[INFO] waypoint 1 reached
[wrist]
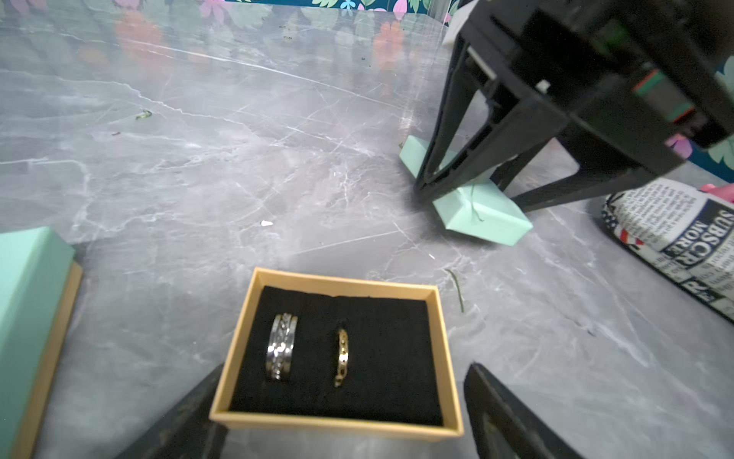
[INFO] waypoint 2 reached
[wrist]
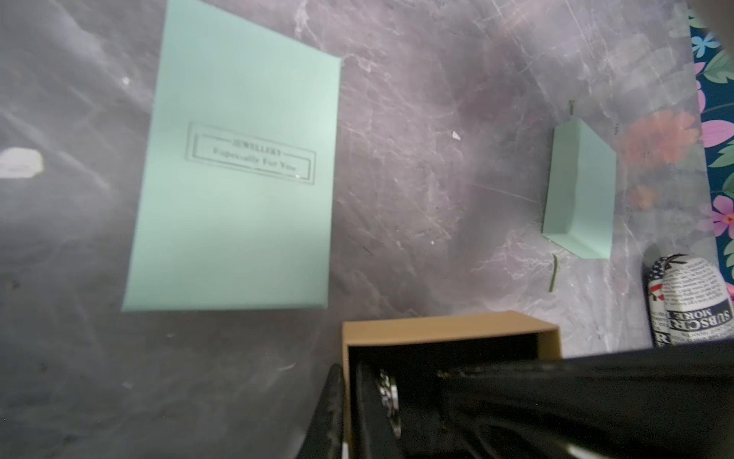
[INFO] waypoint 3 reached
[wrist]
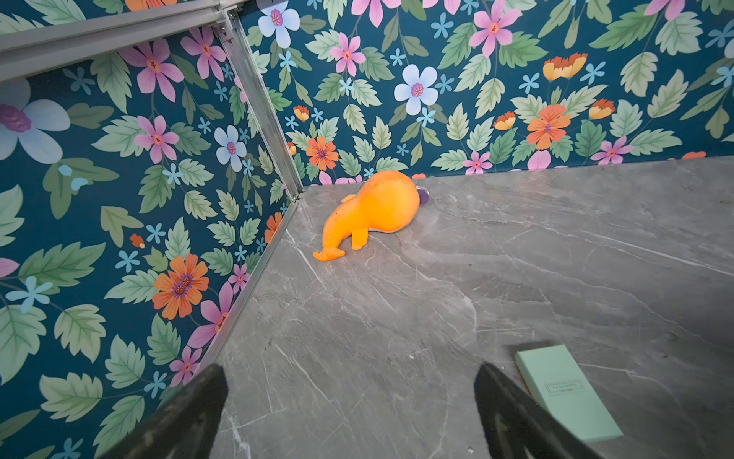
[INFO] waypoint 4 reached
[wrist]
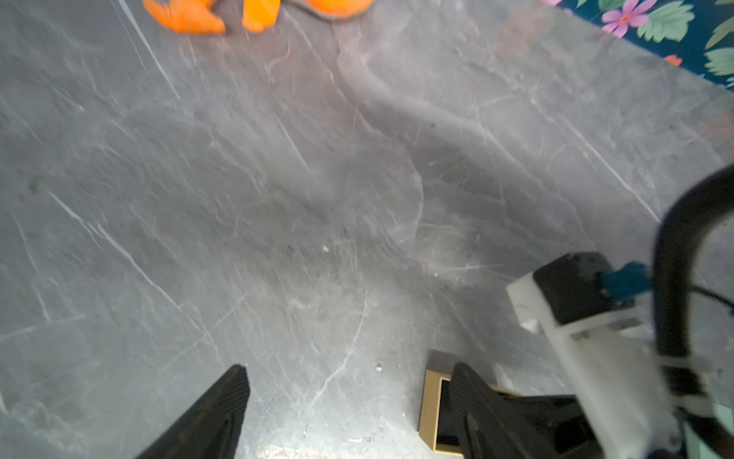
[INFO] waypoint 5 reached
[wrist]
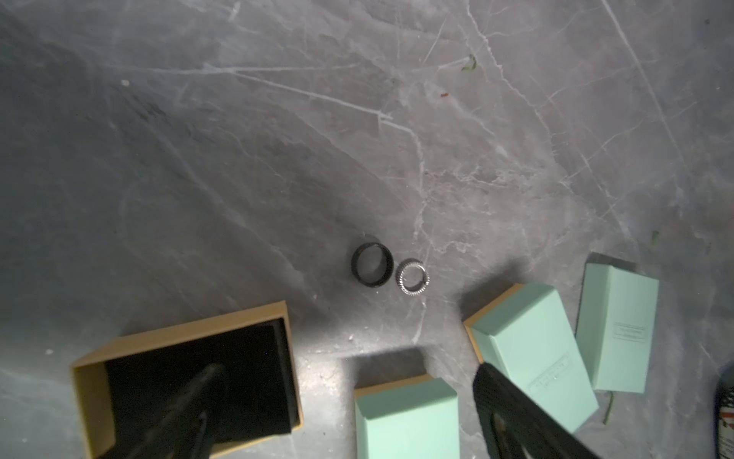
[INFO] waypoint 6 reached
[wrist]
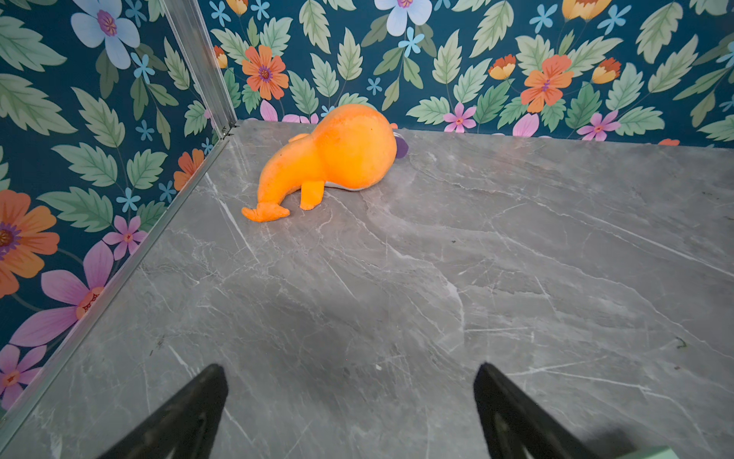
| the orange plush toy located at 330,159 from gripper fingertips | 27 cm |
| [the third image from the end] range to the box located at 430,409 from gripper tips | 15 cm |
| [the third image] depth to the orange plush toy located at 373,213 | 48 cm |
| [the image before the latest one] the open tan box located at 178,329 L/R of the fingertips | left |
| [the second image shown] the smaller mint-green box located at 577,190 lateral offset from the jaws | right: 15 cm |
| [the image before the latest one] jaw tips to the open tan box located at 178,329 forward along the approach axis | 2 cm |
